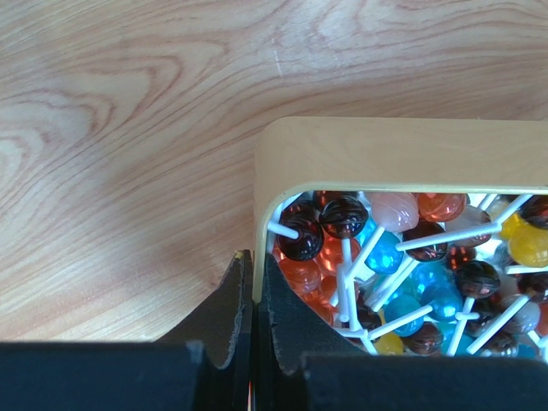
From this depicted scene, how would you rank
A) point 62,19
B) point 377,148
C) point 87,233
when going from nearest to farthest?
point 377,148 < point 62,19 < point 87,233

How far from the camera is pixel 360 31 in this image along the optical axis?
0.563 feet

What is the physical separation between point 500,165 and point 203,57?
0.349ft

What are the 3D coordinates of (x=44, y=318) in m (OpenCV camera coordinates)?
(-0.100, 0.049, 0.184)

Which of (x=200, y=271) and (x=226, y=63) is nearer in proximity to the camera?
(x=226, y=63)

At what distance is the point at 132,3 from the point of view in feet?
0.486

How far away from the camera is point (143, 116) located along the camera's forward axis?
163 mm

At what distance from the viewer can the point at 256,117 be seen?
174 mm

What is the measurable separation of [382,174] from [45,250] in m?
0.139

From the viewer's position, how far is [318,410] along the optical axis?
31mm

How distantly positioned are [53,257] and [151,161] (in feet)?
0.189

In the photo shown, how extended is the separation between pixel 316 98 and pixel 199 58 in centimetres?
4.9

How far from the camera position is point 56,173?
0.163 m

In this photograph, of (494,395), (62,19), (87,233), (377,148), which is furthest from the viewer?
(87,233)

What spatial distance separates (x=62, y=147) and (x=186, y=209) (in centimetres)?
5.3

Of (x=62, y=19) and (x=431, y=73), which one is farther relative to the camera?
(x=431, y=73)

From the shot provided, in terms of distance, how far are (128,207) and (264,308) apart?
100 millimetres

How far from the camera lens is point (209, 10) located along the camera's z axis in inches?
6.11

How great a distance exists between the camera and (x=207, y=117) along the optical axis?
6.67 inches

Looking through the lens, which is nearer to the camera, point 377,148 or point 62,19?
point 377,148

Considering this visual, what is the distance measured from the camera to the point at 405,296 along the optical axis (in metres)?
0.166

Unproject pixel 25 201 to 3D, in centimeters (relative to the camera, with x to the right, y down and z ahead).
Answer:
(-9.6, -0.2, 16.4)

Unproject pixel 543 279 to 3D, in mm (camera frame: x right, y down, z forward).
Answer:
(100, 27, 163)
